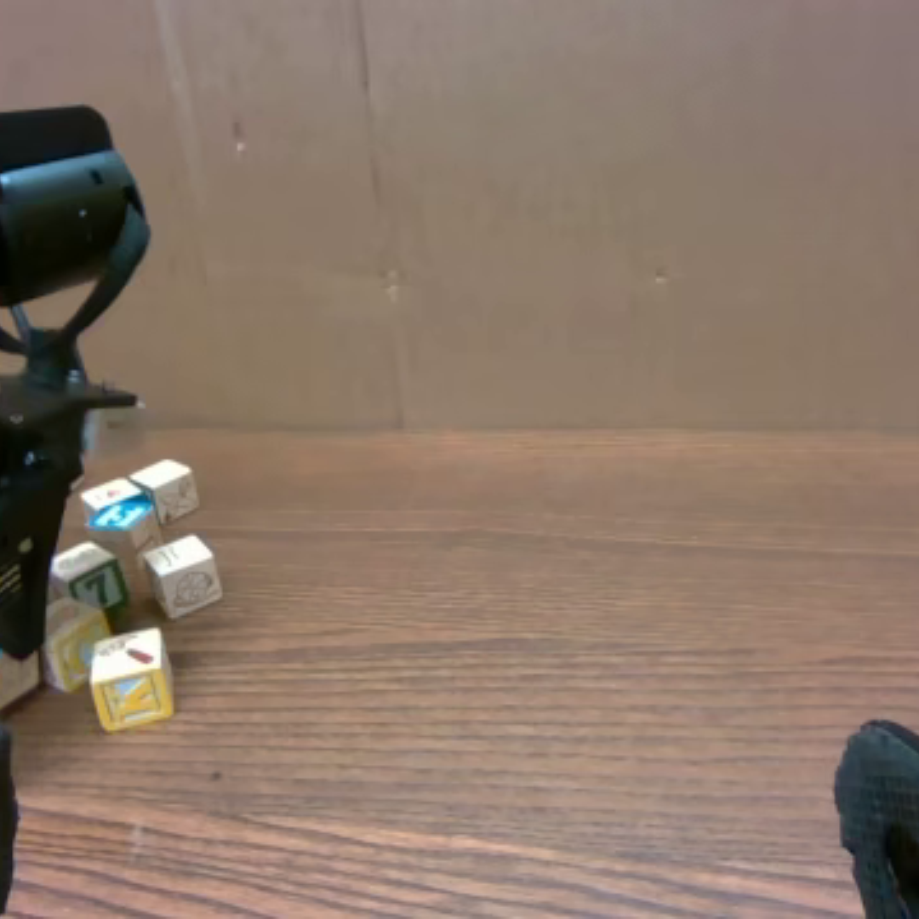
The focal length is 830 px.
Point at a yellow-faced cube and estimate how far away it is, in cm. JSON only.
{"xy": [131, 677], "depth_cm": 36.3}
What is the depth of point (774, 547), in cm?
46.2
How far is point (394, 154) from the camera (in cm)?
57.2
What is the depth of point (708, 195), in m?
0.542
